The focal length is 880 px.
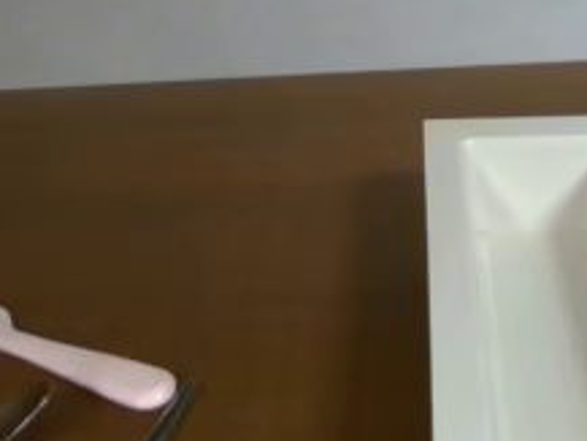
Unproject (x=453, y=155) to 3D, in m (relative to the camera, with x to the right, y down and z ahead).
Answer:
(0.074, -0.030, 0.407)

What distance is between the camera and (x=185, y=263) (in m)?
0.438

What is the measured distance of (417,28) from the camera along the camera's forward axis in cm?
59.4

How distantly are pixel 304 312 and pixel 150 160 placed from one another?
0.600 feet

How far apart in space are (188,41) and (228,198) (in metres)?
0.174

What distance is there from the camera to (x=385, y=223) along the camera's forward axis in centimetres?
45.1

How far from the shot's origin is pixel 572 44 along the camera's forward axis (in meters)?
0.590

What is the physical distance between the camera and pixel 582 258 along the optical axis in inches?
16.07

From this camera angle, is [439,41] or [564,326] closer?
[564,326]

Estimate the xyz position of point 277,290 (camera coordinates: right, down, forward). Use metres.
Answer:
(-0.007, 0.033, 0.413)

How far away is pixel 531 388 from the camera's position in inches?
13.44

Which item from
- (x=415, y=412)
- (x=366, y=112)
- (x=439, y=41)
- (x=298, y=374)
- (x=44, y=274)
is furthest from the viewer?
(x=439, y=41)

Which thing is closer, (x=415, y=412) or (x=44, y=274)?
(x=415, y=412)

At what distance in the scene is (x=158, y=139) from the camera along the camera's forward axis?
55.9cm

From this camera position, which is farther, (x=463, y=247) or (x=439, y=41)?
(x=439, y=41)

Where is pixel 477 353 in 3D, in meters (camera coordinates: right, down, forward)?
(0.061, 0.044, 0.292)

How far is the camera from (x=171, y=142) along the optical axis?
1.815 feet

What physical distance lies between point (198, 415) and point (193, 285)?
0.284 ft

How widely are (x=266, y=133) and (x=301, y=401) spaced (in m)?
0.236

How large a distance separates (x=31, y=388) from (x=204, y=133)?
23.1cm

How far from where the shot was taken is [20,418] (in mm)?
357

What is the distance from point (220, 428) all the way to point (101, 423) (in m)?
0.049

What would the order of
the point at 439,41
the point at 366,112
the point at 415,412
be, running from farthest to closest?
the point at 439,41, the point at 366,112, the point at 415,412
